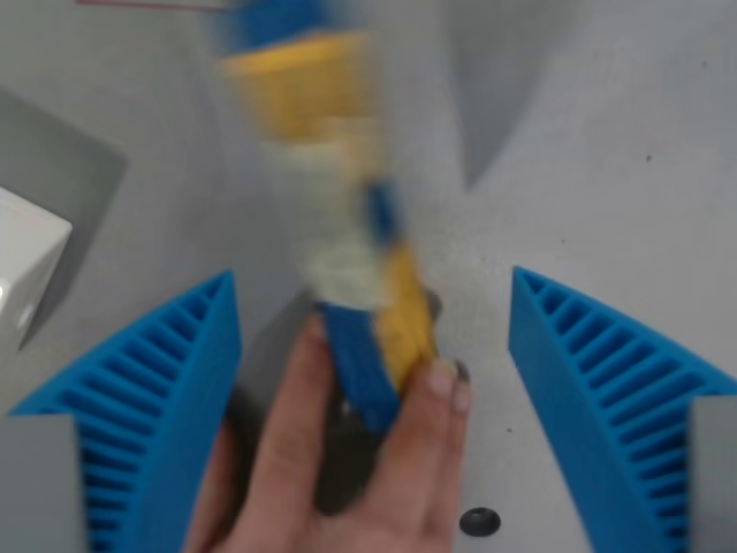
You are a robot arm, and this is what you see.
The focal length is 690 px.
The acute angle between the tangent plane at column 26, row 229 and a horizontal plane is 89 deg.
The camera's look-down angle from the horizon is 63 deg.
